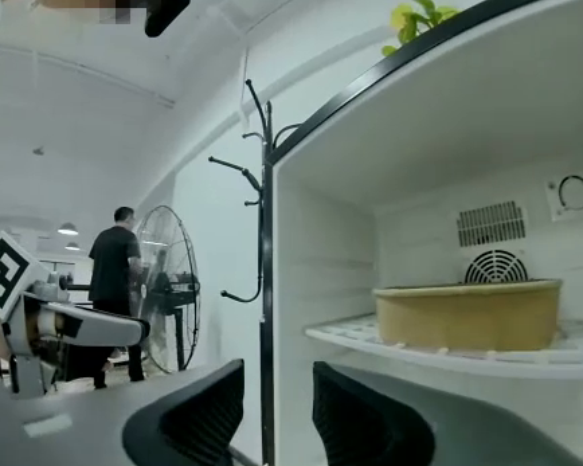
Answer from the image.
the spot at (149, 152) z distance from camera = 2.50m
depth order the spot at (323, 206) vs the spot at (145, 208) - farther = The spot at (145, 208)
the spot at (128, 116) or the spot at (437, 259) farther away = The spot at (128, 116)
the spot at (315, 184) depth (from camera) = 0.26m
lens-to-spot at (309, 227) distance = 0.25m
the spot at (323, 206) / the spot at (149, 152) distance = 3.24m
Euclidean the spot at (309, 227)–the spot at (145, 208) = 2.87m
